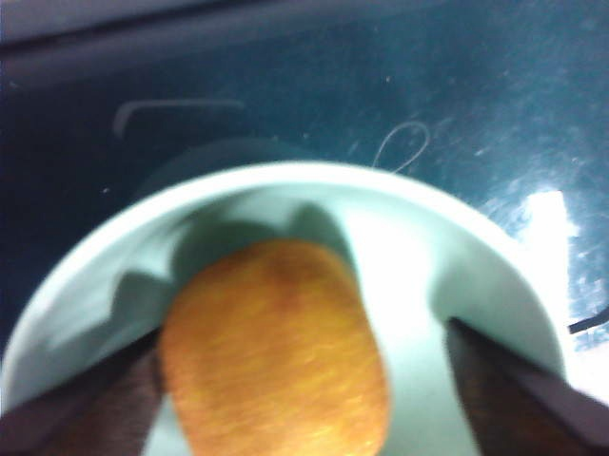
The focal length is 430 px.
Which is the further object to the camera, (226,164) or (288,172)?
(226,164)

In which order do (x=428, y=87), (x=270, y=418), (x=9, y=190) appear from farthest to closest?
(x=428, y=87)
(x=9, y=190)
(x=270, y=418)

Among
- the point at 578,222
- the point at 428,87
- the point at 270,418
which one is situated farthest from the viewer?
the point at 578,222

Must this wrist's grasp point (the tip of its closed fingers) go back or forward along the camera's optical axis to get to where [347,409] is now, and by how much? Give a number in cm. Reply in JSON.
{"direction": "back", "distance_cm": 2.3}

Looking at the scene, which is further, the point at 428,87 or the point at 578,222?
the point at 578,222

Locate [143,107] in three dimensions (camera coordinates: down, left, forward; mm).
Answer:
(-37, 51, 131)

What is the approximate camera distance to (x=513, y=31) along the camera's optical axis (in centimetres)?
15.0

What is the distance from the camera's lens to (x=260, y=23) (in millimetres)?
133

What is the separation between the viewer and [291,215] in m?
0.124

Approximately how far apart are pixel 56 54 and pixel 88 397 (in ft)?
0.314

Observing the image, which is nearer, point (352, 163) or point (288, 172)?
point (288, 172)

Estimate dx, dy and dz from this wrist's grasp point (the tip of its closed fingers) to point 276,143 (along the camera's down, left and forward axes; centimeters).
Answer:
(-5.7, 1.3, 1.8)

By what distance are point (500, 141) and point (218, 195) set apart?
109mm

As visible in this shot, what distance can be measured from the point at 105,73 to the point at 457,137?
116mm

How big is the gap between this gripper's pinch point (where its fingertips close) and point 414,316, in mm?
31

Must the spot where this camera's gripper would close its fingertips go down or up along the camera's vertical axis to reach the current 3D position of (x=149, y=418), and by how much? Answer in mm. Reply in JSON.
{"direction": "down", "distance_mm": 18}

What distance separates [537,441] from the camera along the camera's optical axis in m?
0.081

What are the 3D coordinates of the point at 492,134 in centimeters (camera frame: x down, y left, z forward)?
(-3.4, -6.5, 15.6)

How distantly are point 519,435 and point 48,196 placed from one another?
138mm

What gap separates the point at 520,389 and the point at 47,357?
0.312 ft

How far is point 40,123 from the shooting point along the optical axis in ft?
0.414

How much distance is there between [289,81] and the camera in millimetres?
138

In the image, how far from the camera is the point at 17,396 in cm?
8.6

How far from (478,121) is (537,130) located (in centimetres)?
2.5

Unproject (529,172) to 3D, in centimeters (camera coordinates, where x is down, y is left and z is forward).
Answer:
(-2.1, -8.2, 16.4)

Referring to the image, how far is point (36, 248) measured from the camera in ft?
0.436

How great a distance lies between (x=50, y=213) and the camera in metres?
0.132
